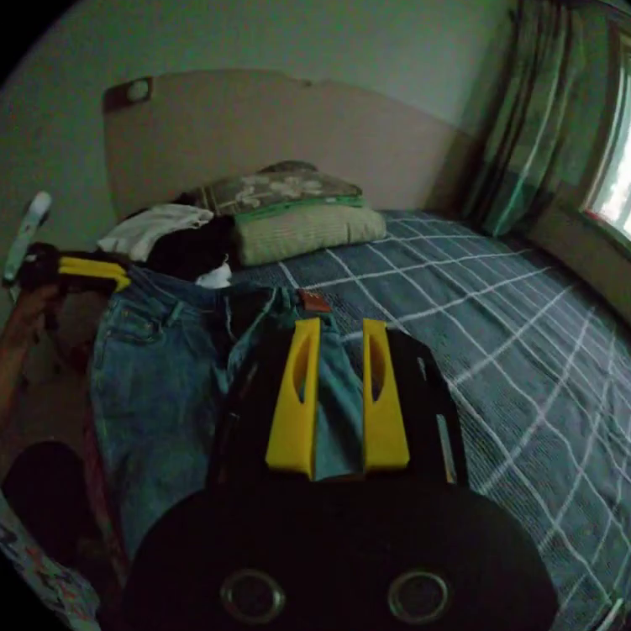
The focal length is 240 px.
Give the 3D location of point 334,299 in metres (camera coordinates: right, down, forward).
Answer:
(0.050, -0.042, 0.624)

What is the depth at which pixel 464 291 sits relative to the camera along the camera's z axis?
0.717 metres

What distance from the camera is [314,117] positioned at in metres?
0.850

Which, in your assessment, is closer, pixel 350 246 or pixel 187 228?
pixel 187 228

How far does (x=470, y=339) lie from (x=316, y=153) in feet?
3.355

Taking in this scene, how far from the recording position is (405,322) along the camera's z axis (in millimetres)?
578

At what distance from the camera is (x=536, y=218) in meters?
1.120

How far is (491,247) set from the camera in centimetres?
107.2

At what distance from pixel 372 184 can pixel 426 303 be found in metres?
0.882

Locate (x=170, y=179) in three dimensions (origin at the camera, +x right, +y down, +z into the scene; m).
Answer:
(-0.612, -0.551, 0.796)

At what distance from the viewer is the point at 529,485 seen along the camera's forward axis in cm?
26.4

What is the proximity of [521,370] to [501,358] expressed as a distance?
7.3 cm

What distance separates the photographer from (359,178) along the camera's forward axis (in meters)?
1.134

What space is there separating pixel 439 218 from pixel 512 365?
1131mm

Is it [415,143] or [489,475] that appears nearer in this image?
[489,475]

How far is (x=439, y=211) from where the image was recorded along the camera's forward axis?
4.671 feet

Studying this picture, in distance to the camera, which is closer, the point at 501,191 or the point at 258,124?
the point at 258,124

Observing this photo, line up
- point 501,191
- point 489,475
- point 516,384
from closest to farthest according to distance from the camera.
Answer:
point 489,475 < point 516,384 < point 501,191

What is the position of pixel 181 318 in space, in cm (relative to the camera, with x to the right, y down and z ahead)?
(-27.9, 0.4, 45.8)

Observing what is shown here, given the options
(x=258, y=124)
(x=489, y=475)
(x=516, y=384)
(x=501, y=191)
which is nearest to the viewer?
(x=489, y=475)

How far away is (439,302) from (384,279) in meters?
0.185

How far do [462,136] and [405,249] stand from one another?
1.126 meters

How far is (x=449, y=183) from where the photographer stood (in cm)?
134.3
